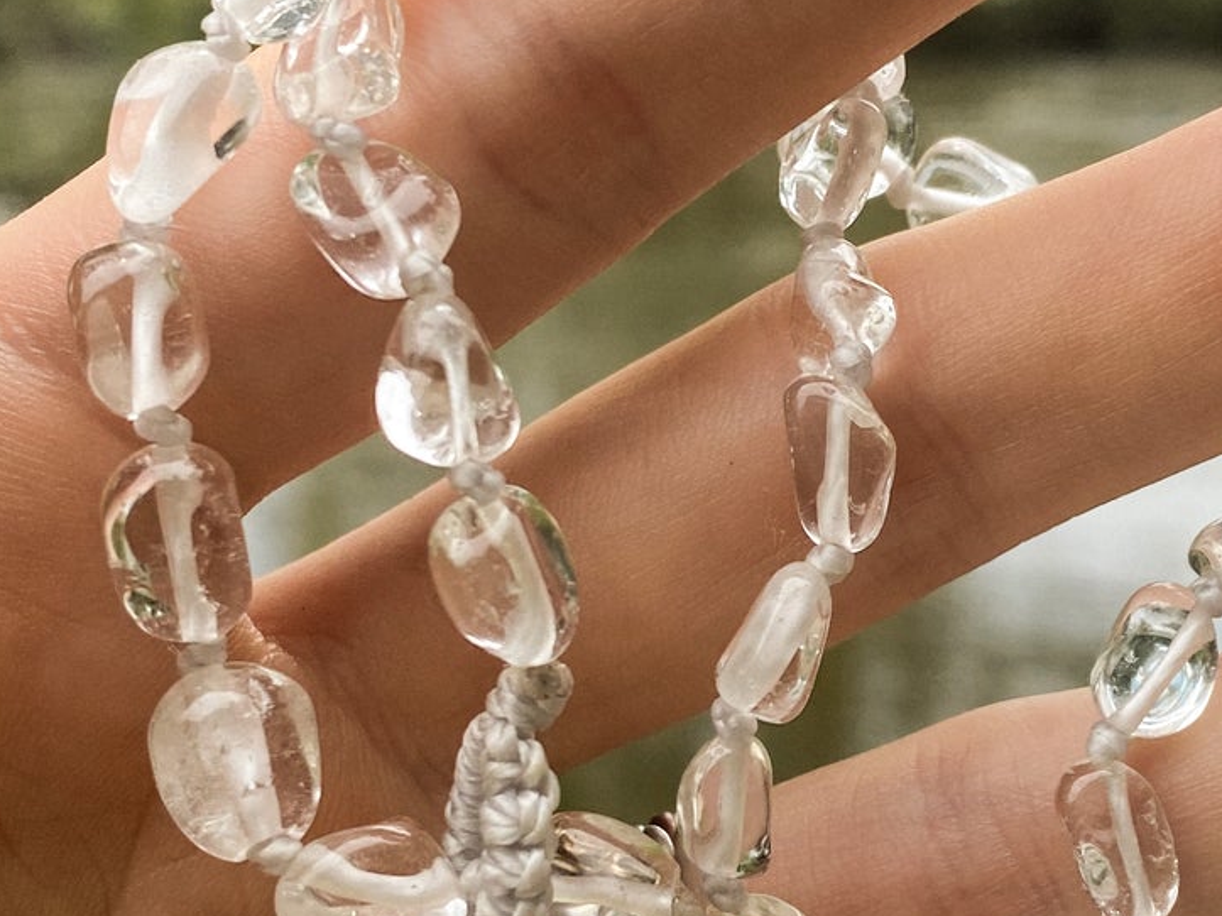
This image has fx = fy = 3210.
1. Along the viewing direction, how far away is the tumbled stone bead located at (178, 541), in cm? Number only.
16.2
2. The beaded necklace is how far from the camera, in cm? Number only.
17.0
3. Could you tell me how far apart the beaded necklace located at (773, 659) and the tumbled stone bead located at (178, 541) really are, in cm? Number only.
3.2
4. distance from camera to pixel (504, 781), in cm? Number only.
16.7
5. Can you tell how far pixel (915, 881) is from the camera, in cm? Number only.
17.9
